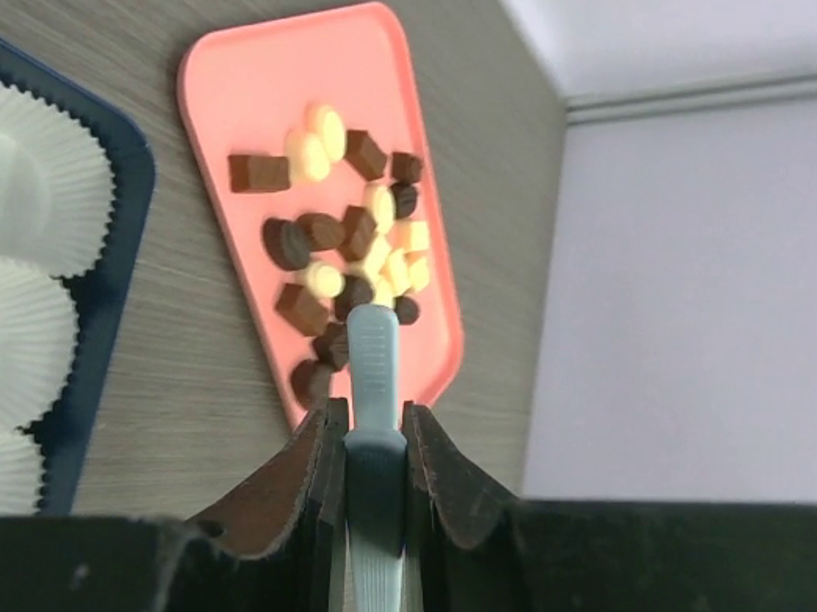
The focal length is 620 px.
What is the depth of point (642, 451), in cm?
74.1
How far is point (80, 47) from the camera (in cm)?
26.1
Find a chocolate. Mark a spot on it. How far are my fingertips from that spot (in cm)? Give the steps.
Where the fingertips would meet: at (372, 416), depth ≈ 14.9 cm
Chocolate: at (251, 172), depth ≈ 32.7 cm
Ahead = object depth − fingertip depth = 32.7 − 14.9 = 17.8 cm
Right of the fingertips ≈ -6.9 cm
Down from the fingertips ≈ -10.8 cm
Distance = √(ahead² + right² + down²) = √(17.8² + (-6.9)² + (-10.8)²) = 21.9 cm
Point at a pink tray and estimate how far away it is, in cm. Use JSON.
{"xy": [251, 79], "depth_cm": 34.0}
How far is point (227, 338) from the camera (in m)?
0.343
